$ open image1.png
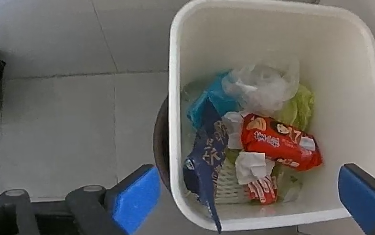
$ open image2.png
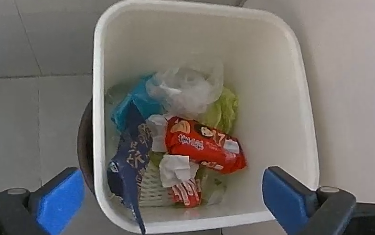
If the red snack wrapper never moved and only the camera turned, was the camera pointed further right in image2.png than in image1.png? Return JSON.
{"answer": "yes"}
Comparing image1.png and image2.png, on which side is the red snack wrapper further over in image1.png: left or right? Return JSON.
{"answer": "right"}
